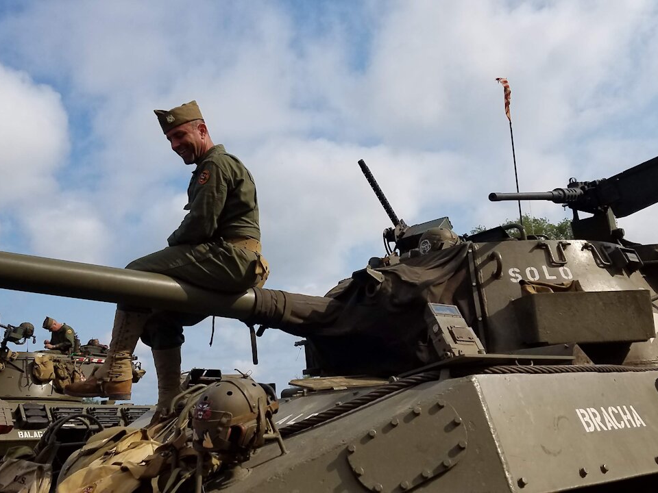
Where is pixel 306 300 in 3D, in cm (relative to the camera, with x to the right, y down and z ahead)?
(-17, 39, 568)

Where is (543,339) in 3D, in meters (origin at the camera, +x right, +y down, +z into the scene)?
(1.41, 0.61, 5.25)

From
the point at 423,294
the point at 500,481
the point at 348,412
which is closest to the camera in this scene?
the point at 500,481

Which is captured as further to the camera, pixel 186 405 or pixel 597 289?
pixel 597 289

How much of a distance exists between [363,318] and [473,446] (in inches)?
80.8

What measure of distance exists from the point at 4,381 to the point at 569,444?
39.0ft

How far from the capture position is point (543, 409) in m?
4.07

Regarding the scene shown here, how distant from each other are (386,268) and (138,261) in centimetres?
177

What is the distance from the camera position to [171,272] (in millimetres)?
4964

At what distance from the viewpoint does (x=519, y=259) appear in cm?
583

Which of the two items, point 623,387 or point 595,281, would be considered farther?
point 595,281

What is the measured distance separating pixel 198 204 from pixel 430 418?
7.10ft

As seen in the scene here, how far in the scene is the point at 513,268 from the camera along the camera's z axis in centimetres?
577

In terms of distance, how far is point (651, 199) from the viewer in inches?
286

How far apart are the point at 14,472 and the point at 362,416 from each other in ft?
7.30

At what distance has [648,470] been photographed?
4168 millimetres

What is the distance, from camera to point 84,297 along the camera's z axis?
469cm

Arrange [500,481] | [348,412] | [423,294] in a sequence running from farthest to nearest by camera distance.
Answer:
1. [423,294]
2. [348,412]
3. [500,481]

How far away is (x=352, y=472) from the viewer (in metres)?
3.57

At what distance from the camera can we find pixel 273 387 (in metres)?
4.88

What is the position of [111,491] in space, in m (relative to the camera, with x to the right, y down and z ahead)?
(-1.04, 1.17, 3.72)

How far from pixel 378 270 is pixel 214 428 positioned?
241 cm

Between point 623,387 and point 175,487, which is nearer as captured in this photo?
point 175,487
